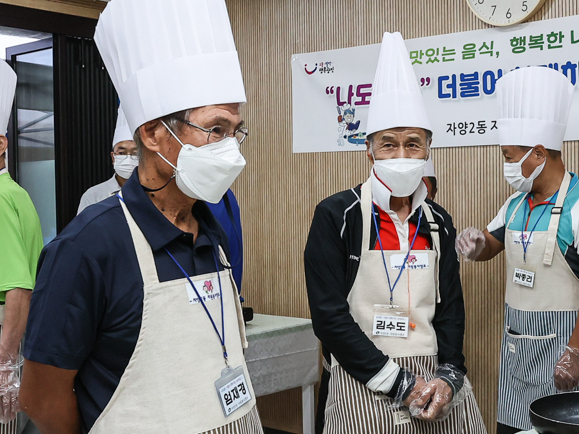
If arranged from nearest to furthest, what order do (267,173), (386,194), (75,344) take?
1. (75,344)
2. (386,194)
3. (267,173)

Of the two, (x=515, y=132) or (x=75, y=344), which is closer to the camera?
(x=75, y=344)

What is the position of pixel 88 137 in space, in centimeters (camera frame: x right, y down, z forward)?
(-133, -53, 571)

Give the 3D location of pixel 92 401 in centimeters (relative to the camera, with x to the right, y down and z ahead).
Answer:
(-42, 40, 181)

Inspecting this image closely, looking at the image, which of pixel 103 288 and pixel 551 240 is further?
pixel 551 240

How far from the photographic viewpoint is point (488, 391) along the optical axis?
4091 millimetres

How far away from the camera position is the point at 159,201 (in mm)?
1884

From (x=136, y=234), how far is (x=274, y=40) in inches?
138

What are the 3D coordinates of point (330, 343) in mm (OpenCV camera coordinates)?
(139, 415, 2620)

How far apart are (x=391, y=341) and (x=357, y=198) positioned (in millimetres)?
508

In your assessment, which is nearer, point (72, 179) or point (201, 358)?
point (201, 358)

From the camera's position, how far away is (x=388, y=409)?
2.58 metres

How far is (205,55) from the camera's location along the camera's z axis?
1903mm

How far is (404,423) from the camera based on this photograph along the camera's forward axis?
8.45 feet

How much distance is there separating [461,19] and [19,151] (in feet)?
11.1

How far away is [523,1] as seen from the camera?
12.6ft

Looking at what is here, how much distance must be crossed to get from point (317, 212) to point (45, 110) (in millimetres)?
3519

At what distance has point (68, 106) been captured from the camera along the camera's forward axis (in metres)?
5.62

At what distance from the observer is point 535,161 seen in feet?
10.3

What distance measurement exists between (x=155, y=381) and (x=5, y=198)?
1664mm

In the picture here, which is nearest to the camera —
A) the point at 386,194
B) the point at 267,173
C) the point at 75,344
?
the point at 75,344

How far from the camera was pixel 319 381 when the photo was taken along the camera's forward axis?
491cm

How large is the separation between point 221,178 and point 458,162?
2.58 meters
